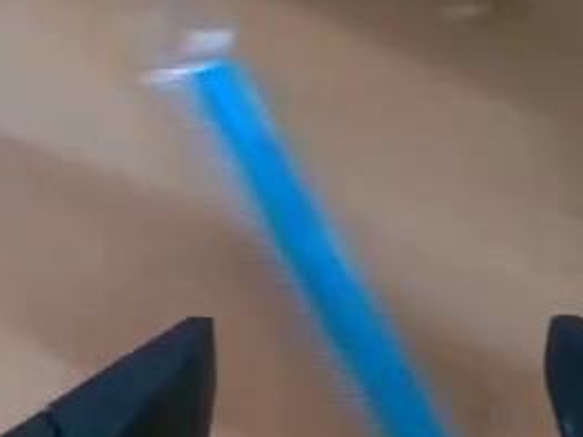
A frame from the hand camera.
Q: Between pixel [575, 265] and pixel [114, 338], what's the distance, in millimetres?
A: It's about 81mm.
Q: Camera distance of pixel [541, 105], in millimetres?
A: Looks like 120mm.
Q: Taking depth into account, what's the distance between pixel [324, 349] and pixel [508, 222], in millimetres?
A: 38mm
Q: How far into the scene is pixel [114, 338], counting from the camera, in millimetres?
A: Roughly 127mm from the viewpoint.
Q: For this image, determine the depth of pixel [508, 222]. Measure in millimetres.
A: Somewhere near 121mm.
